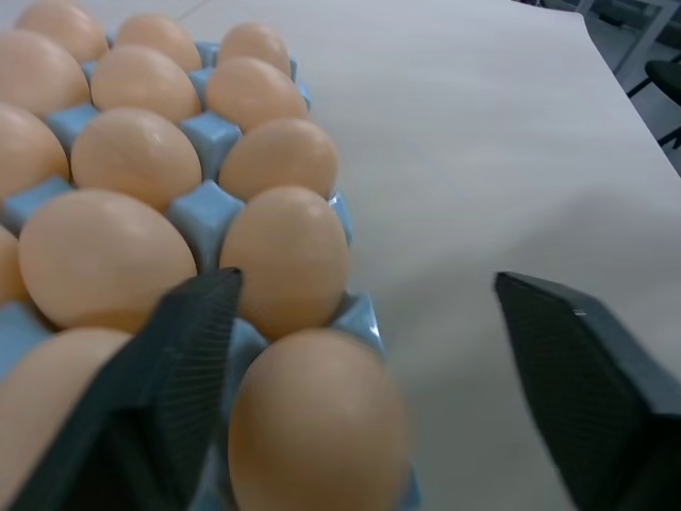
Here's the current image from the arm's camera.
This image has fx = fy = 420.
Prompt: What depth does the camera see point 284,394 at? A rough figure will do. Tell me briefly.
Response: About 87 mm.

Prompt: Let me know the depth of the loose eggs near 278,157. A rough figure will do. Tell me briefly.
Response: Close to 141 mm.

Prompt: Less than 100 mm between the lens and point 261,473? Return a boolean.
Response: True

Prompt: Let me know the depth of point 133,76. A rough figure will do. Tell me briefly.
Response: 170 mm.

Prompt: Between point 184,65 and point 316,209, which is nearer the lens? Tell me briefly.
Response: Point 316,209, it seems.

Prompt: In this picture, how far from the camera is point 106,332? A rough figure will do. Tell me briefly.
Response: 97 mm.

